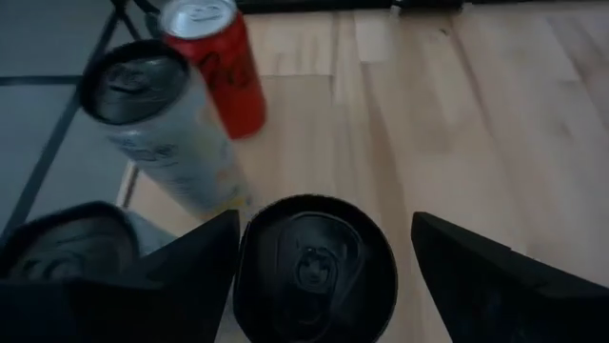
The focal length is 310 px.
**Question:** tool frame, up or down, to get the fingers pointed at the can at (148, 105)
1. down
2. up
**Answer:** 2

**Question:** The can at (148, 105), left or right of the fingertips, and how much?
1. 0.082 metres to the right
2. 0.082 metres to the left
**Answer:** 2

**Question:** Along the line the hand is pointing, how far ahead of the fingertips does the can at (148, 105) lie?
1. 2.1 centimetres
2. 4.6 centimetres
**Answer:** 2

